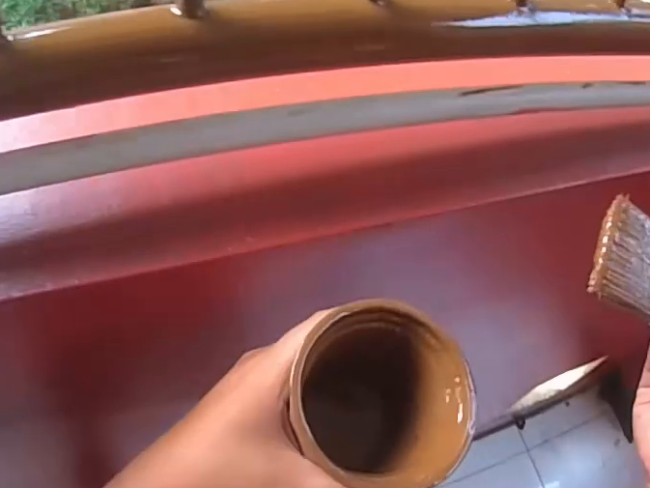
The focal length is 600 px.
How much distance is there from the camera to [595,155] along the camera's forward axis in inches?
16.18

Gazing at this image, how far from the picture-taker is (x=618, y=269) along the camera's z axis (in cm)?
25.8

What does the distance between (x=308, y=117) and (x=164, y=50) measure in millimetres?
93

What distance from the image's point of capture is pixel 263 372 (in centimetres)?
27.7

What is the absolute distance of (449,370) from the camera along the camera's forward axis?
0.277 meters

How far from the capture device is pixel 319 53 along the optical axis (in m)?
0.291

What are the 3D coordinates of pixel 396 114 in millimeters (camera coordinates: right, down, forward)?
(42, -75, 340)

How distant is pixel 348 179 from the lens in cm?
34.8

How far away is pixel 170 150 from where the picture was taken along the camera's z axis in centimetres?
31.0

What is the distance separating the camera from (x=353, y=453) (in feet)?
1.045

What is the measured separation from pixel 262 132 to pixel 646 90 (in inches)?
12.41

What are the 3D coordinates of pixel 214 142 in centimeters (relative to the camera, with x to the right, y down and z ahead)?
(-6.0, -5.5, 31.5)

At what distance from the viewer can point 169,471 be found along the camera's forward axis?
271 millimetres

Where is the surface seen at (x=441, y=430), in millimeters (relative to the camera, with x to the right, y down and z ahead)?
(56, 90, 273)
